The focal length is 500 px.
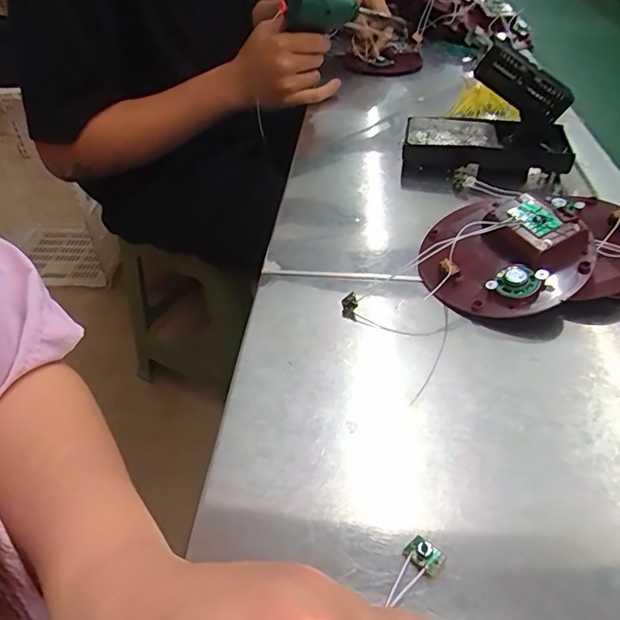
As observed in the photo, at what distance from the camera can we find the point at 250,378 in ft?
1.044

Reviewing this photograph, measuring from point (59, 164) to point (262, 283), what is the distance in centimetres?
44.7

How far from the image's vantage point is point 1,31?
3.485ft

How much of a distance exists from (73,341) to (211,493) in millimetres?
123

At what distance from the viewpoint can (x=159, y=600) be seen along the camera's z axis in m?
0.150

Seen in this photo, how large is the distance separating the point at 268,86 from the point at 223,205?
0.189 m

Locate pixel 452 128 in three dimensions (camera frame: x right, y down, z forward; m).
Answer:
(0.156, -0.199, 0.546)

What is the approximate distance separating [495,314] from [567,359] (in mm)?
54

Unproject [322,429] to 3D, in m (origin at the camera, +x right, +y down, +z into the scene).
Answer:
(0.008, 0.070, 0.291)

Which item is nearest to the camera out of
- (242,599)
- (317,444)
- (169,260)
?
(242,599)

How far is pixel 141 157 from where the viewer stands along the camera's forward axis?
2.326ft

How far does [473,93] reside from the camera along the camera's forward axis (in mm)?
646

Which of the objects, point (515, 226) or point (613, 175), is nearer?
point (515, 226)

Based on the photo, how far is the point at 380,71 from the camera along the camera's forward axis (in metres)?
0.747

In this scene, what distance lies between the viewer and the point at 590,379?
310 mm

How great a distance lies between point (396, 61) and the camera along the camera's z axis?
739mm

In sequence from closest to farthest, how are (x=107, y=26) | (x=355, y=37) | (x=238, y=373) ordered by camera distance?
(x=238, y=373) → (x=107, y=26) → (x=355, y=37)

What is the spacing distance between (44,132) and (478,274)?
591mm

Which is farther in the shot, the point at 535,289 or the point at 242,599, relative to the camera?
the point at 535,289

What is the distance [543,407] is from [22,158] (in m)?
1.637

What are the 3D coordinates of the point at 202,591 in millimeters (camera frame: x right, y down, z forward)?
(-32, 84, 148)

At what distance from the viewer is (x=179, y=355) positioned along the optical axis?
1152 mm

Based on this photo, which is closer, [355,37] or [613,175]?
[613,175]
